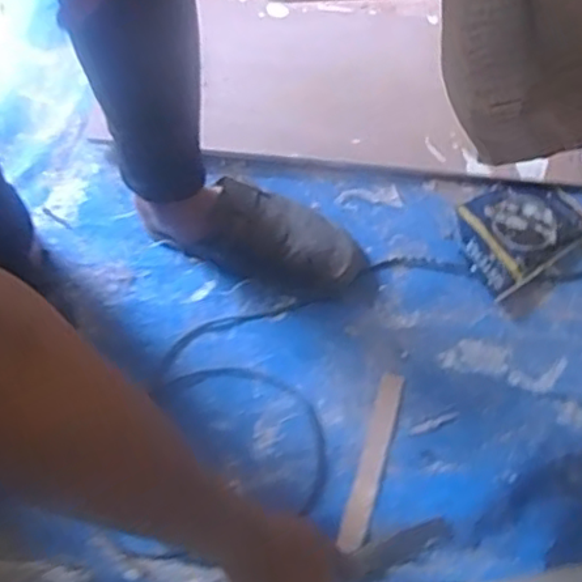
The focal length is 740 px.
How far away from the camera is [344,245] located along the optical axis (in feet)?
3.038

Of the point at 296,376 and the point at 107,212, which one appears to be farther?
the point at 107,212

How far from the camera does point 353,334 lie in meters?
0.902

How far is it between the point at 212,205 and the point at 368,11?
391mm

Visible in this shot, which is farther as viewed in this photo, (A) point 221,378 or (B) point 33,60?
(B) point 33,60

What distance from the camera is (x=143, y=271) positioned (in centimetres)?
96.2

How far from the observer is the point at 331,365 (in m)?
0.892

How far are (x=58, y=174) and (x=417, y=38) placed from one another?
538 mm

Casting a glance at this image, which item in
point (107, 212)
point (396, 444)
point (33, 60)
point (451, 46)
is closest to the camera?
point (451, 46)

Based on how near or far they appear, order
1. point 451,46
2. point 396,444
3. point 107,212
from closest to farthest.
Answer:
point 451,46 < point 396,444 < point 107,212

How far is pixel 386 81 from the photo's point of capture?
1.057m

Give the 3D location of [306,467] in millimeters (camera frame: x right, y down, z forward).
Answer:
(20, 200, 851)

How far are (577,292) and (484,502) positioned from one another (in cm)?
29.5

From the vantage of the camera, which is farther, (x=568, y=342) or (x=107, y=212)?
(x=107, y=212)

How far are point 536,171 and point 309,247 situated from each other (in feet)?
1.074

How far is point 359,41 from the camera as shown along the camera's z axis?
1064 mm

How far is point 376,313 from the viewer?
3.002 ft

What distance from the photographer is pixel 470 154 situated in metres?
0.964

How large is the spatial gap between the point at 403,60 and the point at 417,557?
2.213 ft

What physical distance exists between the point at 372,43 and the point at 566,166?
337mm

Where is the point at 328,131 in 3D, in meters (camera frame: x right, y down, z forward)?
(0.055, -0.229, 1.048)

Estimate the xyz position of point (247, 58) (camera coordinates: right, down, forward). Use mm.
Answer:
(-60, -333, 1057)

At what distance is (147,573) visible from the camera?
815 millimetres
